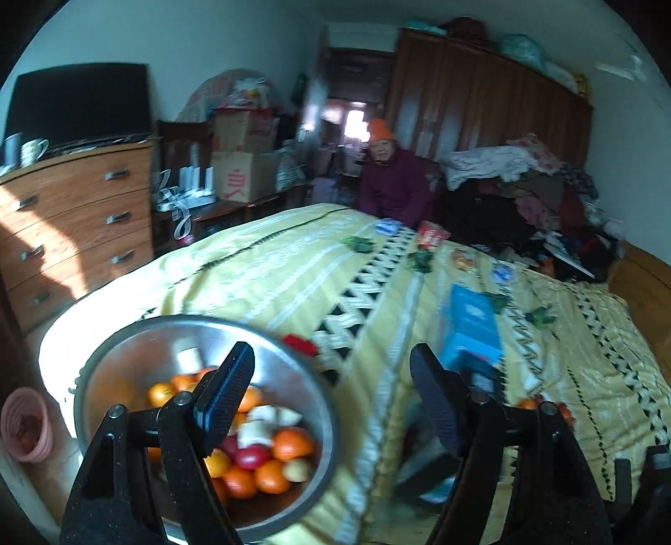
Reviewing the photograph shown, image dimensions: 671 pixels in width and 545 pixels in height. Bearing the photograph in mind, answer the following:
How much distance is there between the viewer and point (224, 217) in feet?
4.53

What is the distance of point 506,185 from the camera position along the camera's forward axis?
130.4 cm

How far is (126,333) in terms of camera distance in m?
0.23

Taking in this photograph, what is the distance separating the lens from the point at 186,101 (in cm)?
114.7

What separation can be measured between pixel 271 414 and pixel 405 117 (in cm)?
220.8

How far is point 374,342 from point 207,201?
136.0cm

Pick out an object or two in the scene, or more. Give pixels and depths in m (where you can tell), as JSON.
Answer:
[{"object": "steel bowl", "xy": [126, 348], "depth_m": 0.223}, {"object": "pink basket", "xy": [25, 424]}, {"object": "blue box", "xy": [472, 331], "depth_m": 0.317}, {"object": "yellow bedspread", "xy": [294, 268], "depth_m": 0.648}, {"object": "wooden dresser", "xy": [76, 218]}, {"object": "seated person", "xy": [392, 180], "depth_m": 1.447}]

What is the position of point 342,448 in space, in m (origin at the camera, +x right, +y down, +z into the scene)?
(0.009, 0.202, 0.261)

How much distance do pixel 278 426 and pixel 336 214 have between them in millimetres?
1065

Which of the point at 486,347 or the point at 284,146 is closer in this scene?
the point at 486,347

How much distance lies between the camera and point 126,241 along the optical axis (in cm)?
84.5

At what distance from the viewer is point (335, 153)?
14.790ft

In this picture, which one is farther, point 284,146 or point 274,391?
point 284,146

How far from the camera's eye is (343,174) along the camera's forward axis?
4.51 meters

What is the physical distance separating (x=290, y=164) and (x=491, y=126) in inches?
66.04

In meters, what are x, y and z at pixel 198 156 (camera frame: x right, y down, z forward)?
(-0.907, -0.820, 1.403)

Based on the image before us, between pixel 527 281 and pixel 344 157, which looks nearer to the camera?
pixel 527 281

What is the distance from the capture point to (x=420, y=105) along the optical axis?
1.68 m
